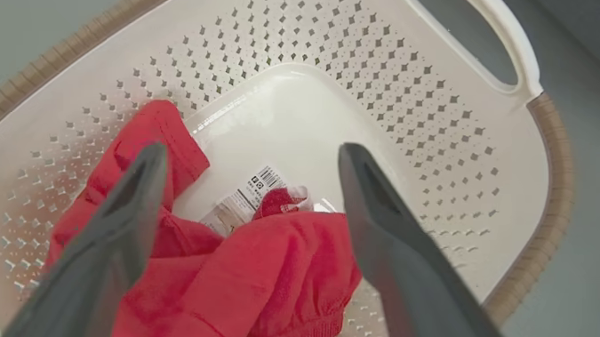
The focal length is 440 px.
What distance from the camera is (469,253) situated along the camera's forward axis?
25.6 cm

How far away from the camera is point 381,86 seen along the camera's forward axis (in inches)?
12.92

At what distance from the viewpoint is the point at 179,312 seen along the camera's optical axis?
0.231m

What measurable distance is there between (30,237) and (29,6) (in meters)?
0.229

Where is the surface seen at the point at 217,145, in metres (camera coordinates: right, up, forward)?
(-0.069, 0.020, 0.359)

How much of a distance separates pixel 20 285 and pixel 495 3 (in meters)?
0.300

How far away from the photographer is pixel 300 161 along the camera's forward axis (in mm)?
367

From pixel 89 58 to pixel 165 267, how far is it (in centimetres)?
13.1

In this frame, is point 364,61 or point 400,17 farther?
point 364,61

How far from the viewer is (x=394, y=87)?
1.051ft

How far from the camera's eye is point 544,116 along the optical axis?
0.787 feet

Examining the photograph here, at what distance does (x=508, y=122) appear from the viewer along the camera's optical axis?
0.846ft

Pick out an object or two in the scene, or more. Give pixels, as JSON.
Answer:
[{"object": "white printed label", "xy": [250, 195]}]

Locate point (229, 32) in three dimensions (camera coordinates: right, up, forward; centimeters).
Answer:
(-4.9, 9.8, 29.9)

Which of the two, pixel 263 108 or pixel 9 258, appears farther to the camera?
pixel 263 108

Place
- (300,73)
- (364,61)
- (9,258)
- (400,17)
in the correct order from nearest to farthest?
(9,258)
(400,17)
(364,61)
(300,73)

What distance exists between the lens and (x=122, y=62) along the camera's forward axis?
0.249 metres

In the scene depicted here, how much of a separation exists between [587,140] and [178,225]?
15.40 inches
